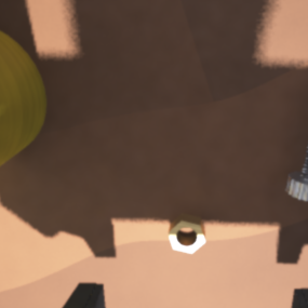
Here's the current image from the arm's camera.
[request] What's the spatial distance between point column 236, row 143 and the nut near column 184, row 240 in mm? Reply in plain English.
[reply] Looks like 44 mm.
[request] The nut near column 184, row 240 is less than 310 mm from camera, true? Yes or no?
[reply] yes
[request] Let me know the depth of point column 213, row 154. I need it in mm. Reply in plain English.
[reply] The camera is 121 mm from point column 213, row 154.
